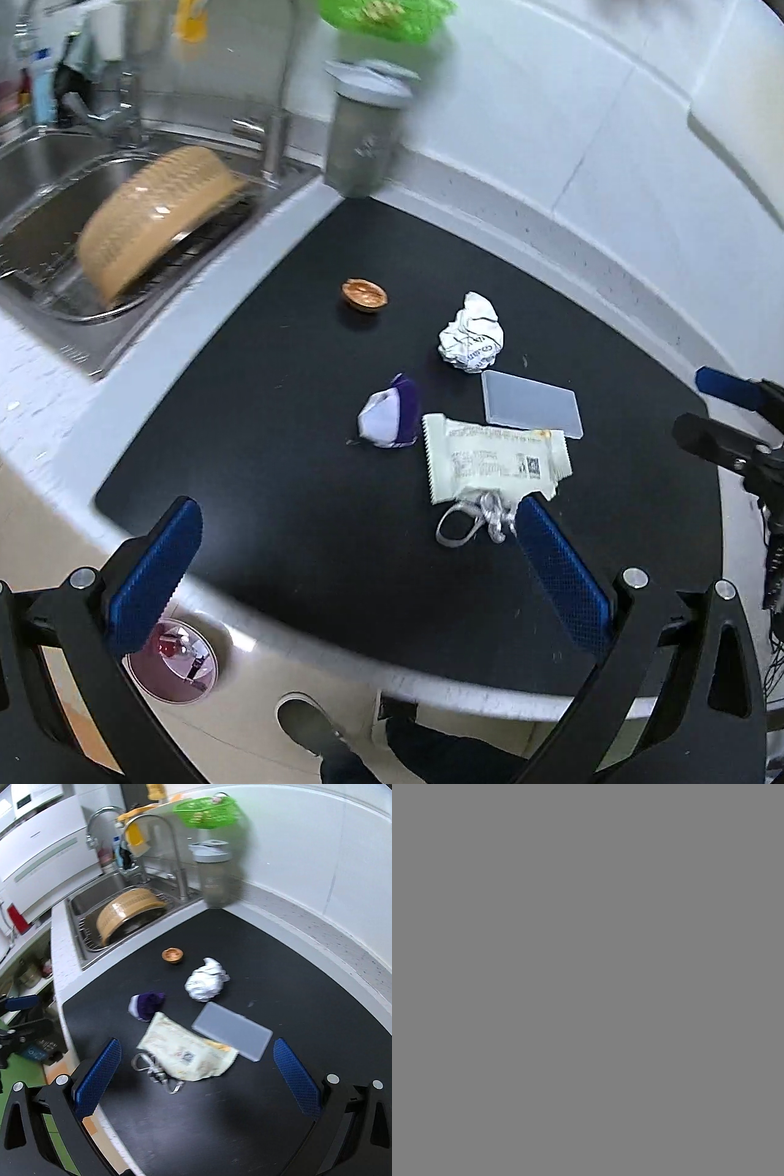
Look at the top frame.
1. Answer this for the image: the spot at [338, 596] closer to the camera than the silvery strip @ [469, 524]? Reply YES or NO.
YES
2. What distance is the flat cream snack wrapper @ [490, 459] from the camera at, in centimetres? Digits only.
25.2
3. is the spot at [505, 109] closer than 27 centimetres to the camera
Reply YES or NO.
NO
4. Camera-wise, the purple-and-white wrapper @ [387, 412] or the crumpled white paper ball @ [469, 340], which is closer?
purple-and-white wrapper
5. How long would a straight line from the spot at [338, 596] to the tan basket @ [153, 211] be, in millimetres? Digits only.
327
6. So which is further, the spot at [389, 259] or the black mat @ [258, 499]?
spot at [389, 259]
